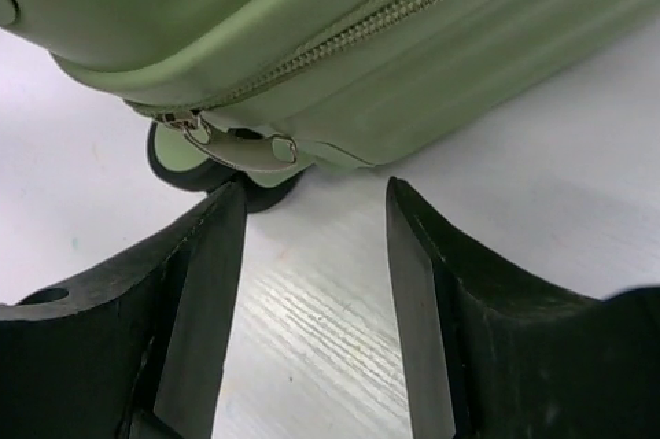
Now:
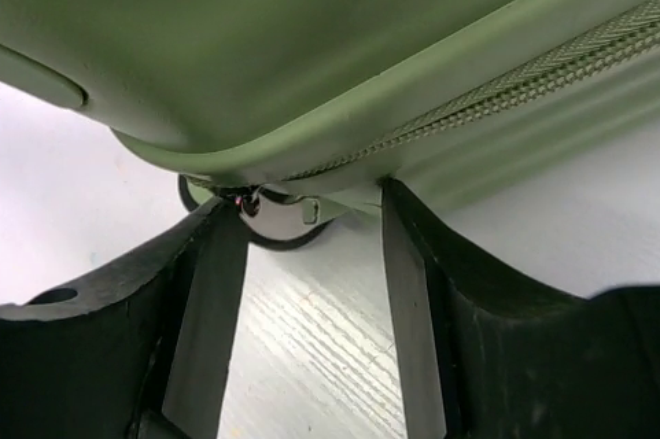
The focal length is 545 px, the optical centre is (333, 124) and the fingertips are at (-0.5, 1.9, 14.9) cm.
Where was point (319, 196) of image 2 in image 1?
[270, 131]
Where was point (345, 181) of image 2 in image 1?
[293, 104]
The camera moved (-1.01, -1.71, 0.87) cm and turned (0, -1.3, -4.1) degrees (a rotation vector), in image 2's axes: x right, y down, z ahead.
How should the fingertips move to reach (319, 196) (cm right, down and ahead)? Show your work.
Same point in image 1: (270, 131)
Lens distortion: small
Corrected for the turn = (270, 131) rotated by (0, 1.3, 4.1) degrees = (282, 127)
Shift in y = 127 - 196 = -69 px
Pixels from centre = 127 - 124 = 3 px
Depth = (focal length × move down - pixels from centre × move ahead) / shift = (545 × (-1.71) - 3 × 0.87) / (-69) = (-931.95 - 2.61) / (-69) = -934.56 / (-69) = 13.5 cm
Right of the camera = (x - centre x) × depth / focal length = (319 - 333) × 13.5 / 545 = -0.3 cm
Down from the camera = (y - centre y) × depth / focal length = (196 - 124) × 13.5 / 545 = 1.8 cm
From the fingertips = (right, down, depth) - fingertips = (-0.3, 1.8, 13.5) - (-0.5, 1.9, 14.9) = (0.2, -0.1, -1.4) cm
Is that point where the fingertips would close? maybe
